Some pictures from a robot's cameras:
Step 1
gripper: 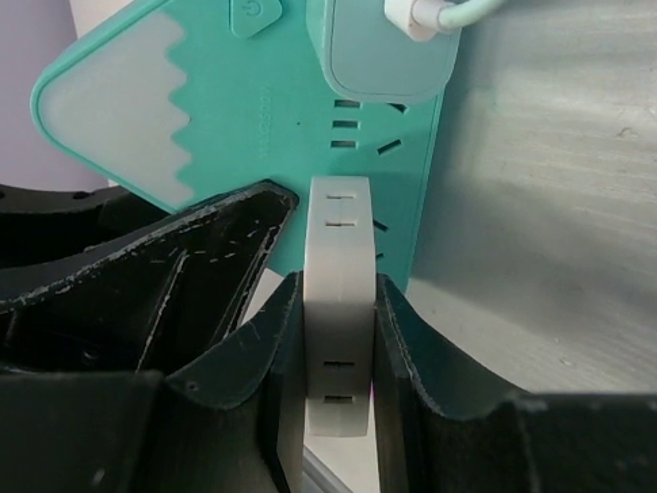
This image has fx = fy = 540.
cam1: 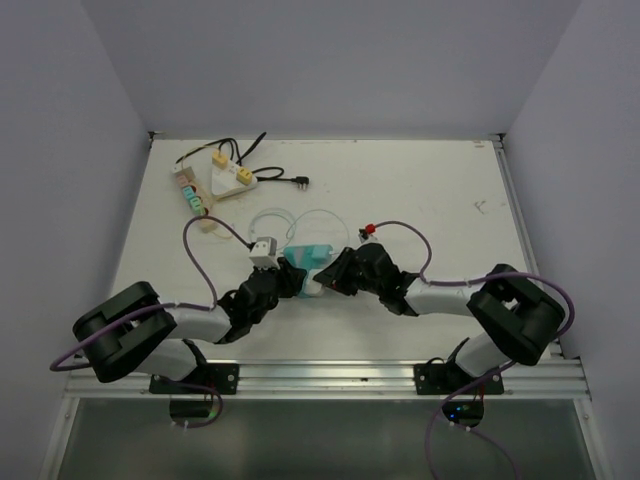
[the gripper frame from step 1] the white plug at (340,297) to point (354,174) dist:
5.5 cm
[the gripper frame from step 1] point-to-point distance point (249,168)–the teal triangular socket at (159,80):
3.5 cm
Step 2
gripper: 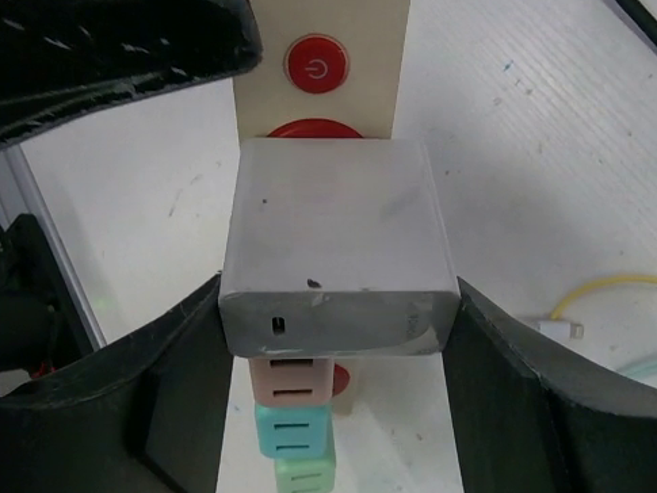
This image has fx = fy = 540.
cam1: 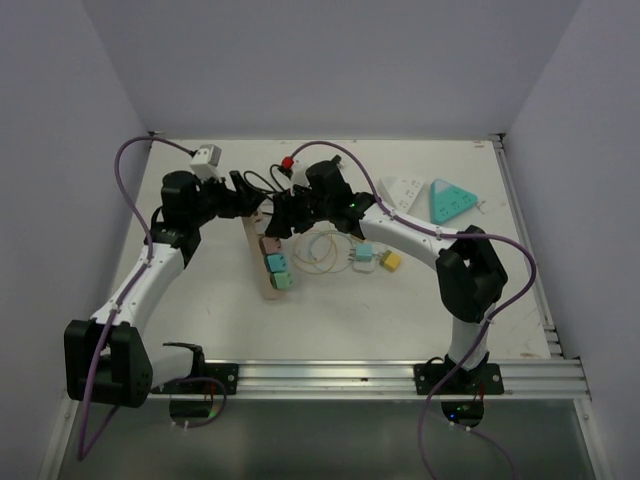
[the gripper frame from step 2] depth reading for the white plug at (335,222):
13.2 cm
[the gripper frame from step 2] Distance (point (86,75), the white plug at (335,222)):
7.0 cm
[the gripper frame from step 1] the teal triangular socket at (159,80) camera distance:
14.2 cm
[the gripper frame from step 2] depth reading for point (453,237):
28.6 cm
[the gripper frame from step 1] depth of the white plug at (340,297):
11.9 cm
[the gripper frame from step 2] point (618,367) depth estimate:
24.4 cm
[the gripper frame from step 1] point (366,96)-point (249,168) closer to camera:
point (366,96)
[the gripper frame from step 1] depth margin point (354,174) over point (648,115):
4.0 cm
